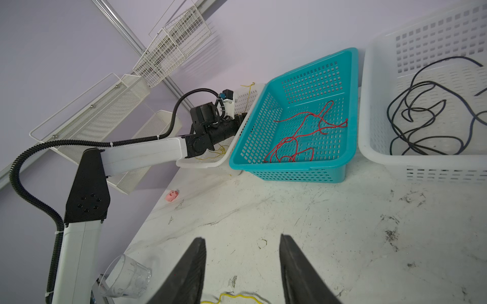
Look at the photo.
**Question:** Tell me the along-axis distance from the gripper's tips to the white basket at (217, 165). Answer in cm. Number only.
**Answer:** 31.5

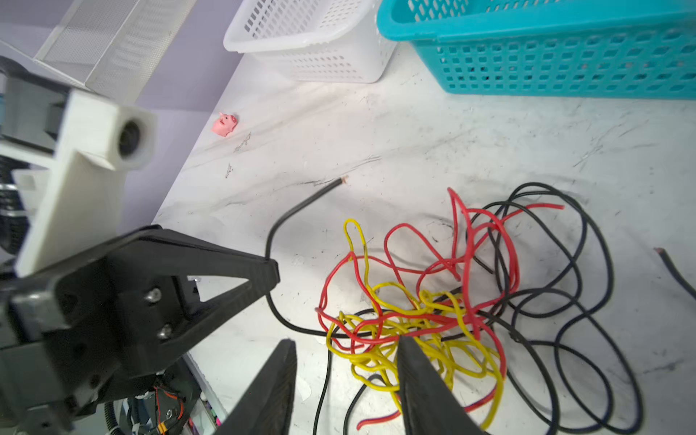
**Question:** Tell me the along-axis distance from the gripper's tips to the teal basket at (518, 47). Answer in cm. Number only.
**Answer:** 14.0

